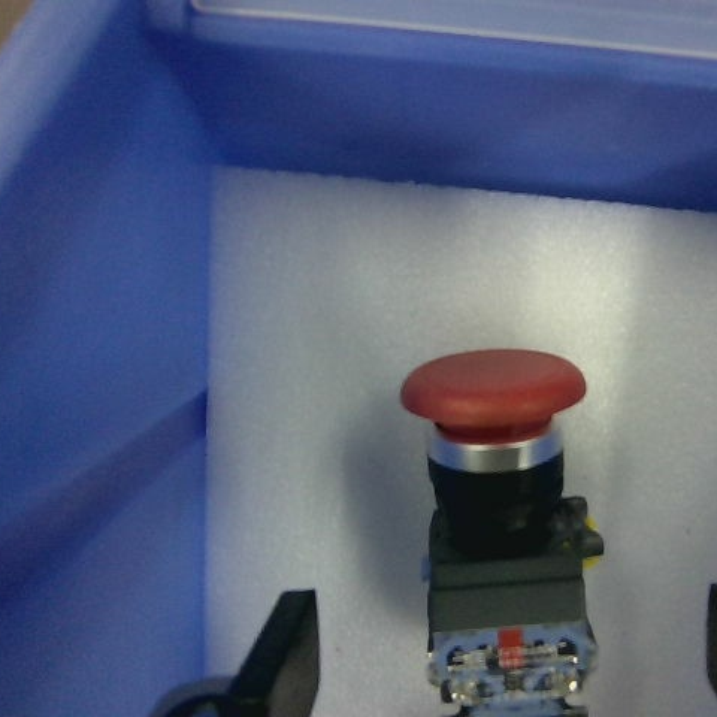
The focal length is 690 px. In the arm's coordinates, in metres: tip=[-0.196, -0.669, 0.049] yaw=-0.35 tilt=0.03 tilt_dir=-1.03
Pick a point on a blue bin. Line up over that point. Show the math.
Blue bin: at (112, 103)
Where the gripper would land: (509, 608)
Offset right in the picture ≈ -0.067 m
Offset up in the picture ≈ 0.107 m
Picture right, in the arm's axes = (cos(yaw), sin(yaw)) = (cos(-0.35), sin(-0.35)) = (0.939, -0.343)
Picture up, in the arm's axes = (-sin(yaw), cos(yaw)) = (0.343, 0.939)
Move = offset right * picture right + offset up * picture up = -0.067 * (0.939, -0.343) + 0.107 * (0.343, 0.939) = (-0.026, 0.123) m
Goal = tip + move = (-0.196, -0.669) + (-0.026, 0.123) = (-0.222, -0.546) m
Length of the move = sqrt((-0.026)^2 + 0.123^2) = 0.126 m
Lined up already (within 0.02 m)? 0.126 >= 0.02, so no
